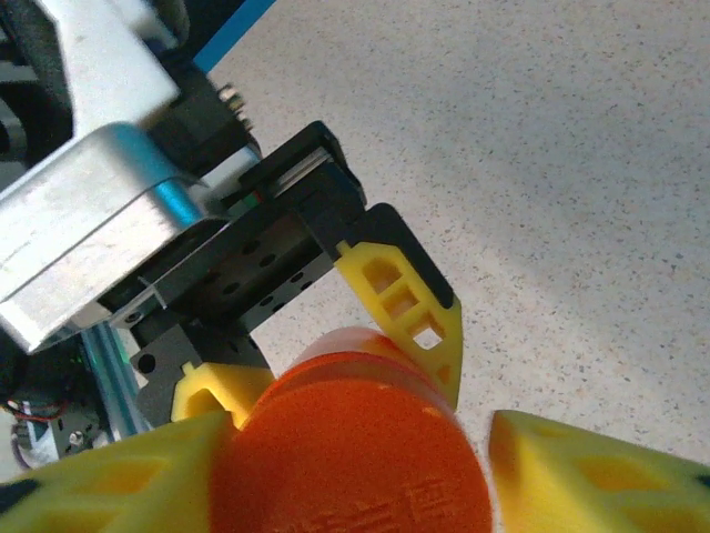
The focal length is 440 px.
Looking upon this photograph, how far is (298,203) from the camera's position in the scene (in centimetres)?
13.7

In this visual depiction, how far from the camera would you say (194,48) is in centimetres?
67.3

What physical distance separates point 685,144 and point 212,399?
1.245 feet

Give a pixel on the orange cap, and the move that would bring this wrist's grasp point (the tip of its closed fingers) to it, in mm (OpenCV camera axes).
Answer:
(355,455), offset (-2, -4, -21)

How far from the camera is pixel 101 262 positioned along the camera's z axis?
0.07 meters

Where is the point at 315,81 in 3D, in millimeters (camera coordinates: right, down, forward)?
(-50, -230, 527)

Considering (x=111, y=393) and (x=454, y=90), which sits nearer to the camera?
(x=454, y=90)

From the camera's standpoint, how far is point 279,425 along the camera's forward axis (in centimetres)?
7.3

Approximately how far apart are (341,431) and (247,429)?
1.6cm

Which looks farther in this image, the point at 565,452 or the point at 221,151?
the point at 221,151

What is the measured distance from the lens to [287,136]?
1.692 ft

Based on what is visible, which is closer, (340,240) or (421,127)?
(340,240)

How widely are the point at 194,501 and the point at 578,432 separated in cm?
6.8

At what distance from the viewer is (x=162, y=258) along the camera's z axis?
0.441 feet

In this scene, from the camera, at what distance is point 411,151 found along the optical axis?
0.43 m

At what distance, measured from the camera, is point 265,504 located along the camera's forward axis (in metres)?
0.07

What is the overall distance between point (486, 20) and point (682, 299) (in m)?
0.33

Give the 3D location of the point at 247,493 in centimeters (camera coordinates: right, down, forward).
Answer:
(-1.8, 3.8, 7.3)
